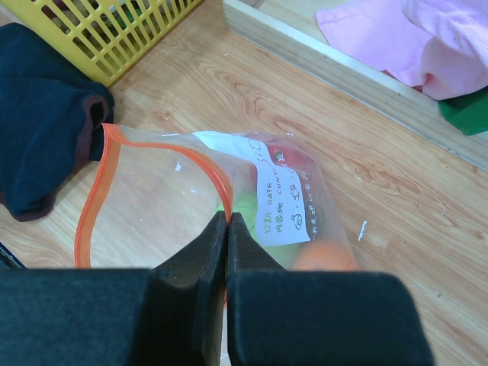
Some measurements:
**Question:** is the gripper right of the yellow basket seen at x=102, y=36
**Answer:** Yes.

